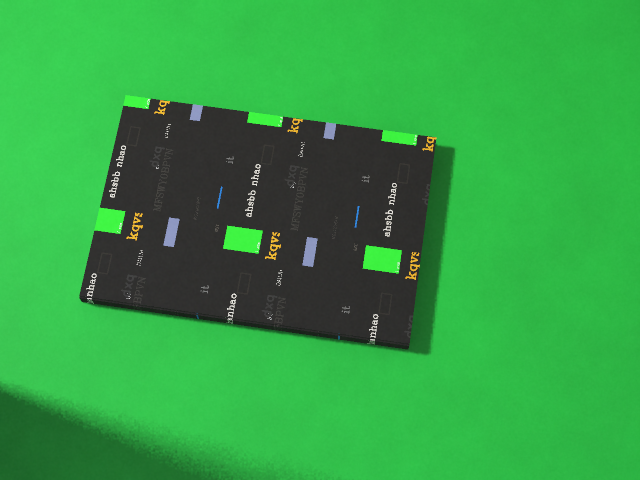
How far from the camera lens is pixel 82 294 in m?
0.707

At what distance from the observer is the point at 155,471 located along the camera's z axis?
0.680 metres

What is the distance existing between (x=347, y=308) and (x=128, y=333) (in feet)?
0.429

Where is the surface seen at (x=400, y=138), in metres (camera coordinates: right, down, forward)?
(0.050, -0.063, 0.741)

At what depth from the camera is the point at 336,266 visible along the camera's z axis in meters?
0.713

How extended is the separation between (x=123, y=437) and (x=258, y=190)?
0.168 m

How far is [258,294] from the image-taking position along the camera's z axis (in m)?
0.707

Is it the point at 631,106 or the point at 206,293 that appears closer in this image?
the point at 206,293

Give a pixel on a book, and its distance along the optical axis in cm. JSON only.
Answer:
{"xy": [262, 222], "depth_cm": 72.2}

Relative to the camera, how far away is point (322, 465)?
681mm

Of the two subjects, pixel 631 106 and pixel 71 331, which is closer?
pixel 71 331

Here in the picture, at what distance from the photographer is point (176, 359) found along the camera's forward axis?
0.703 meters

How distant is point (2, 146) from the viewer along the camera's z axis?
75.1 cm

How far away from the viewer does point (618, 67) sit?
0.768m

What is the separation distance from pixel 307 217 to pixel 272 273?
0.136 ft

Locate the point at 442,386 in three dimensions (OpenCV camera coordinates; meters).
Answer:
(0.072, 0.086, 0.697)

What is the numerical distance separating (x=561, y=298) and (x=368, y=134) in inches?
6.10

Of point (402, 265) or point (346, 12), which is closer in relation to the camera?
point (402, 265)
